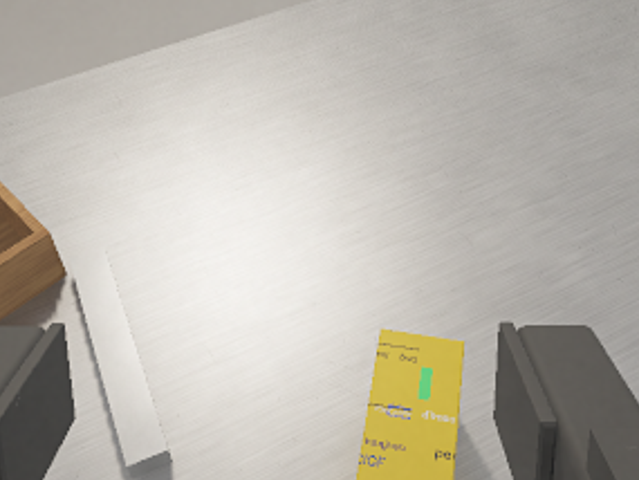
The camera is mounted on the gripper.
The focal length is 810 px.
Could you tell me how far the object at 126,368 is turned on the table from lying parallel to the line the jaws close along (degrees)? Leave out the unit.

66

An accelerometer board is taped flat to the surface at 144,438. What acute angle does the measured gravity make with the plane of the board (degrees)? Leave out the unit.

90

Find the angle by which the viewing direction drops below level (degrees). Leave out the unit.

52

